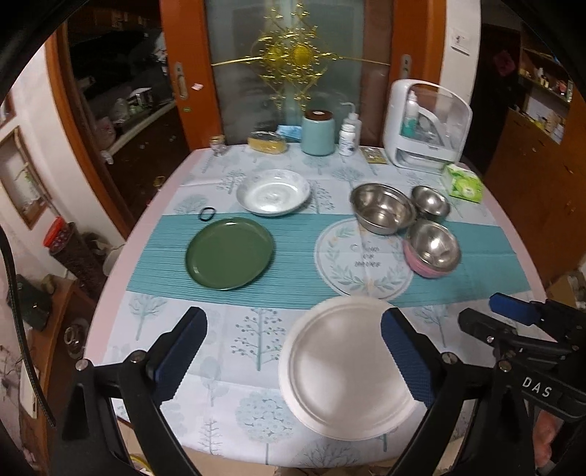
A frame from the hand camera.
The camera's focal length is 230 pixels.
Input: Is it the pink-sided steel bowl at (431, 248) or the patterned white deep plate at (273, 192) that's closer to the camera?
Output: the pink-sided steel bowl
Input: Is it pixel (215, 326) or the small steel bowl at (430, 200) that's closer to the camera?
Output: pixel (215, 326)
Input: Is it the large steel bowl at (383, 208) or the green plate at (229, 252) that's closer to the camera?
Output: the green plate
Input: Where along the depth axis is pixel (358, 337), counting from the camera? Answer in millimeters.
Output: 321 millimeters
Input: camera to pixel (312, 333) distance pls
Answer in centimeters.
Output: 32.5 centimeters
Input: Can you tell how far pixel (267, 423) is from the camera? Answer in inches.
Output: 9.5 inches
